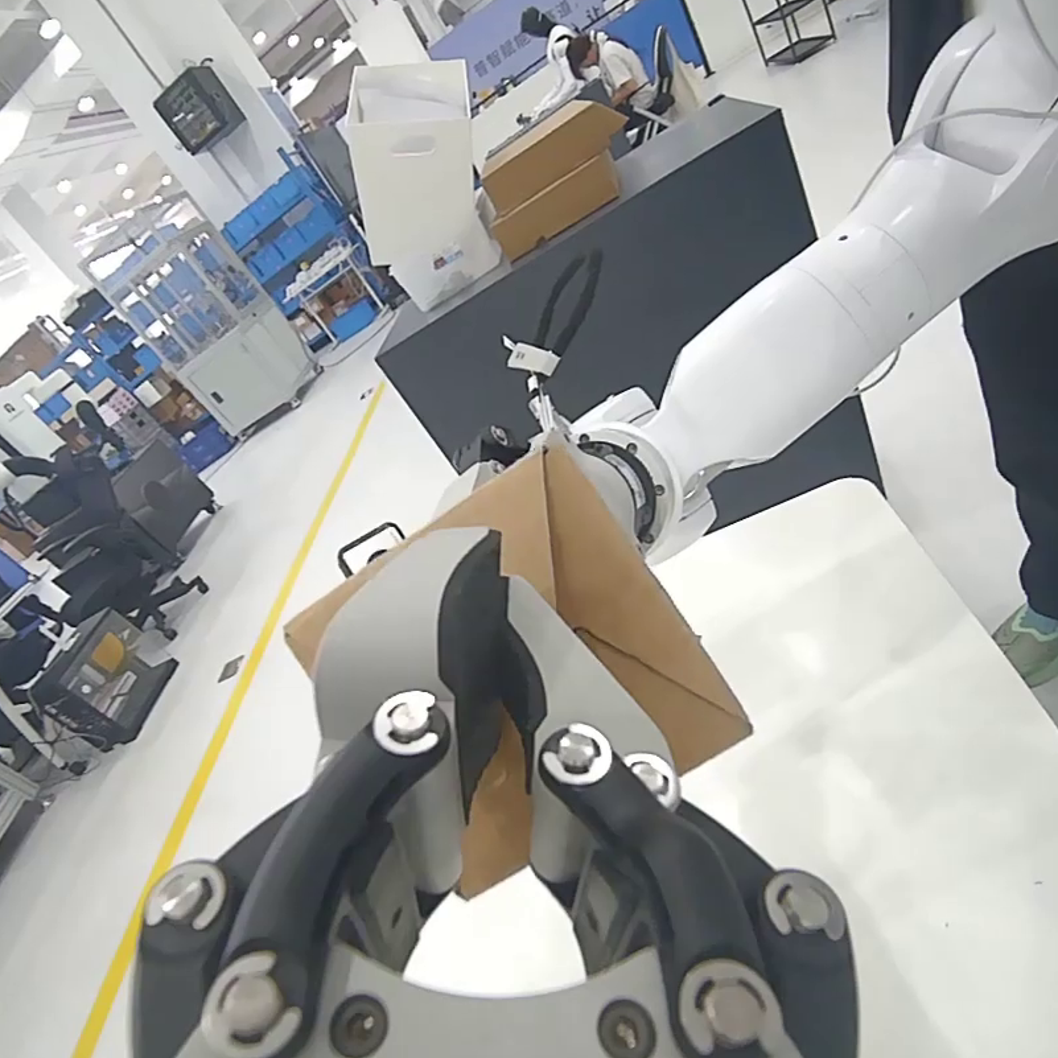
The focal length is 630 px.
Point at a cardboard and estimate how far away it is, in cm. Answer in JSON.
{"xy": [587, 189], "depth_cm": 99.2}
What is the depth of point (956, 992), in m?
0.320
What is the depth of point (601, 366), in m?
1.114
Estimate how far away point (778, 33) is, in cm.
529.1
